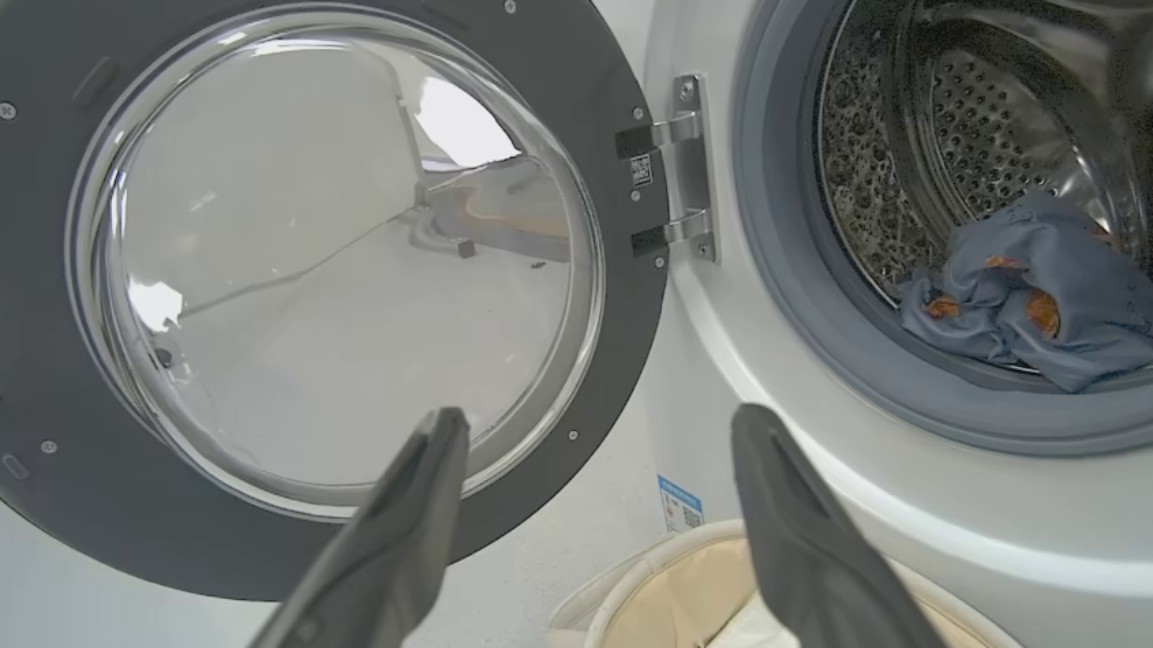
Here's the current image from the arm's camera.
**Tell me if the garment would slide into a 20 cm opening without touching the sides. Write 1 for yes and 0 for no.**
1

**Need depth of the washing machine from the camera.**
Maybe 40.4 cm.

